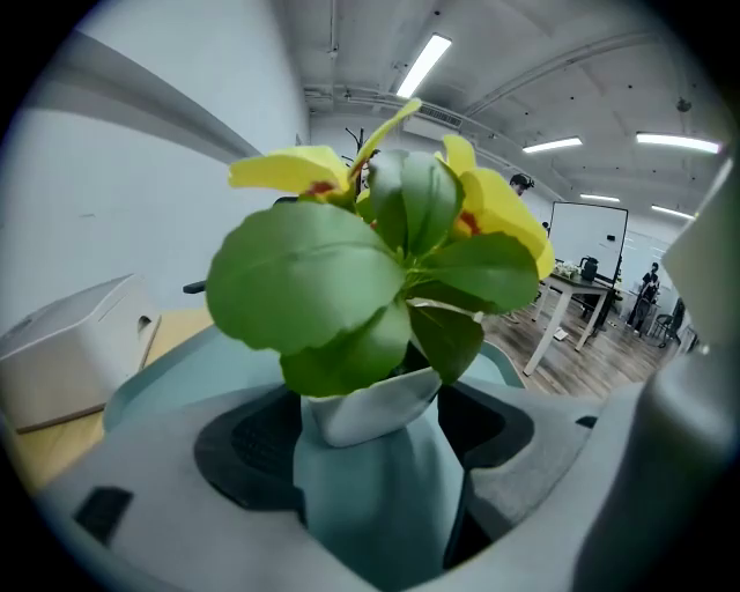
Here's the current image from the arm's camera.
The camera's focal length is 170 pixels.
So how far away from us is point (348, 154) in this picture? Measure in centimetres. 292
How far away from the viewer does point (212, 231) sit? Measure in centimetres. 91
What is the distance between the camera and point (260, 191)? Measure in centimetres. 156
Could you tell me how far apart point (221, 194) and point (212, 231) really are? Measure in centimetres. 30
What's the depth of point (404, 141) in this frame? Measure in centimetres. 294
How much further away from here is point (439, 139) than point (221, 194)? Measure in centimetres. 191
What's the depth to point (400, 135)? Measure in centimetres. 288
